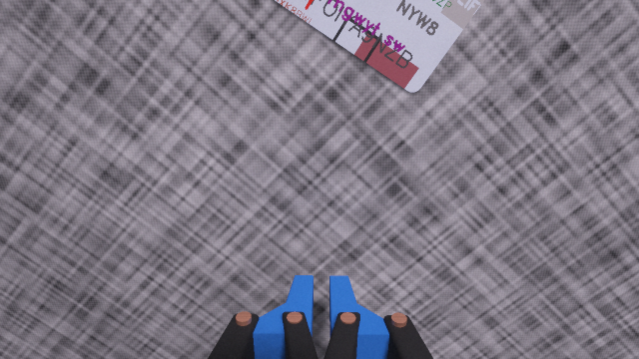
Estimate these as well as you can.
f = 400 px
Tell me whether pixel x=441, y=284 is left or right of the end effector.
right
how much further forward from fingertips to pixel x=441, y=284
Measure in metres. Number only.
0.022
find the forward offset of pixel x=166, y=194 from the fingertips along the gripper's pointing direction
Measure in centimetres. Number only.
2.2
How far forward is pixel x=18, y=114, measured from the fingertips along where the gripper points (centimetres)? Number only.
2.3
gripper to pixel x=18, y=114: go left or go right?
left
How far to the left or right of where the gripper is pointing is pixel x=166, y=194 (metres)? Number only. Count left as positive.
0.061
